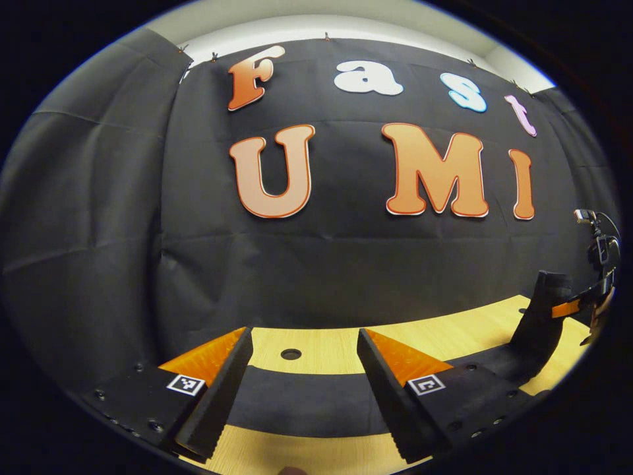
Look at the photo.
Question: how far is it the point at column 464, row 192 to the point at column 339, row 297
(Unit: inches)
Answer: 18.0

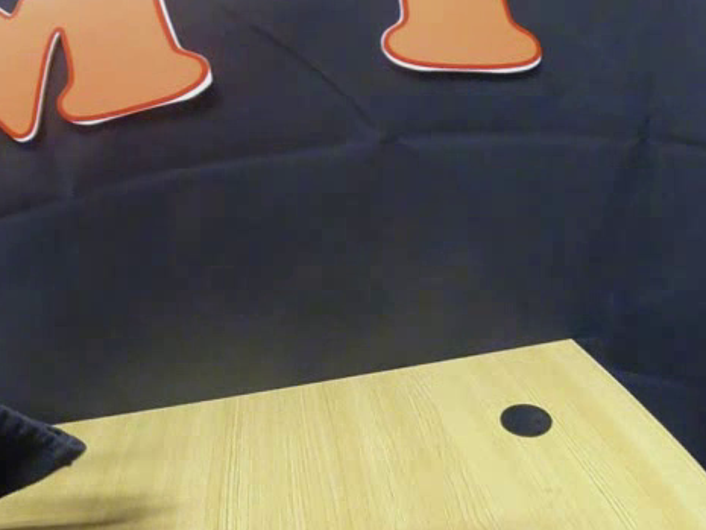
Question: how far is it the point at column 248, row 271 to the point at column 397, row 480
(Unit: inches)
Answer: 10.6

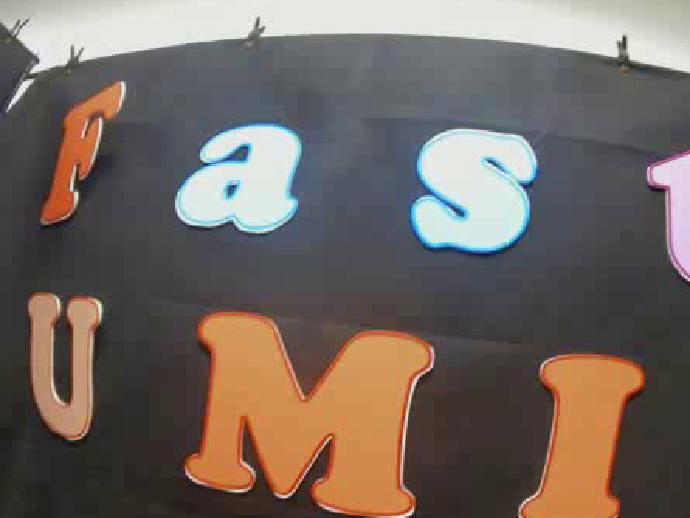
Question: how far is it the point at column 300, row 503 to the point at column 689, row 92
(Unit: inches)
Answer: 45.4

